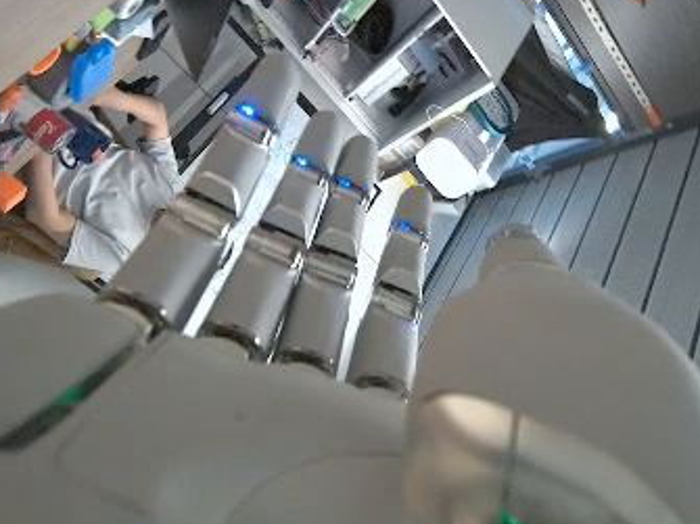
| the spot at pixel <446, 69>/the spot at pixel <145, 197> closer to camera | The spot at pixel <145, 197>. |
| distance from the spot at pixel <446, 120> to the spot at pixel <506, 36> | 0.46 m. |
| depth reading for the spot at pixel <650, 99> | 1.97 m. |
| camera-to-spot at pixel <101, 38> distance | 0.84 m. |
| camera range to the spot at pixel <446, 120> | 2.24 m. |
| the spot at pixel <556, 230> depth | 2.24 m. |
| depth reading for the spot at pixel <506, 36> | 1.90 m. |
